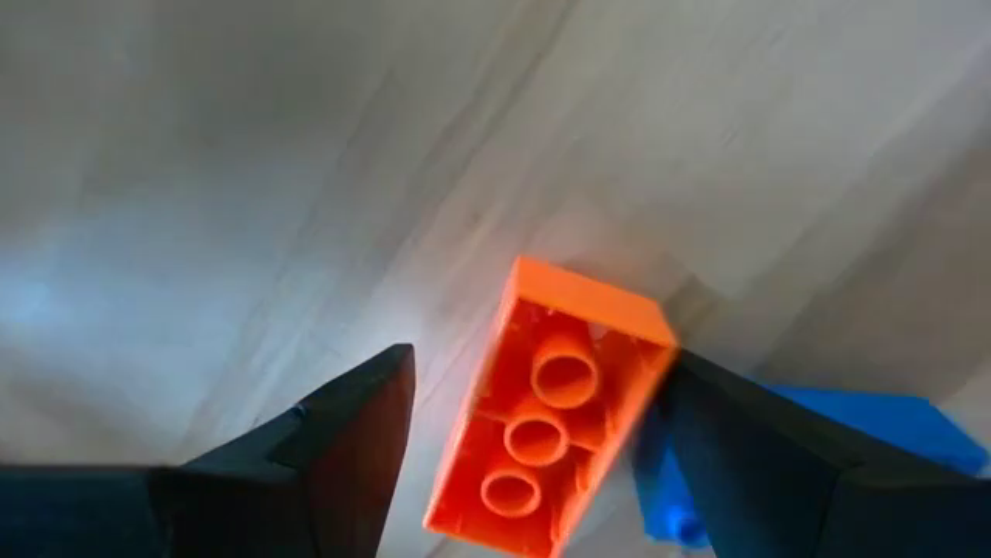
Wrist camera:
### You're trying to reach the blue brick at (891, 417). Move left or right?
right

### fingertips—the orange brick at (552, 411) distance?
1.1 cm

